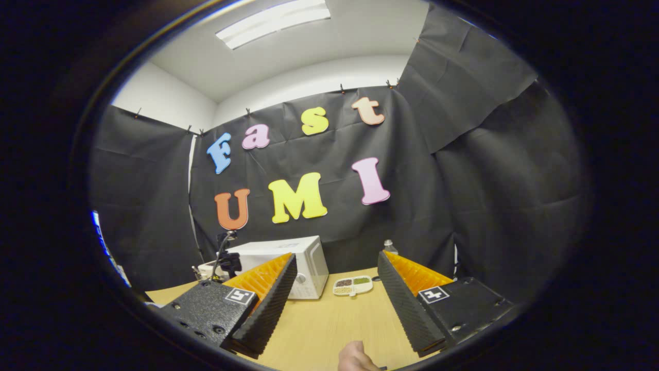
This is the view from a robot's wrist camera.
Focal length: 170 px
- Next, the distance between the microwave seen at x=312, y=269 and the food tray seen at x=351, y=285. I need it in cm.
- 19.6 centimetres.
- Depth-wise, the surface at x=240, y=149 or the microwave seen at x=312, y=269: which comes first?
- The microwave seen at x=312, y=269.
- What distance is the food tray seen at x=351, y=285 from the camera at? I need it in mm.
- 568 millimetres.
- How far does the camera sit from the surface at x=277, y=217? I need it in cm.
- 97.3 centimetres.
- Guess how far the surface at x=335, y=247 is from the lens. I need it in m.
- 0.871 metres.
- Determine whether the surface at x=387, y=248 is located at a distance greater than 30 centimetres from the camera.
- Yes.
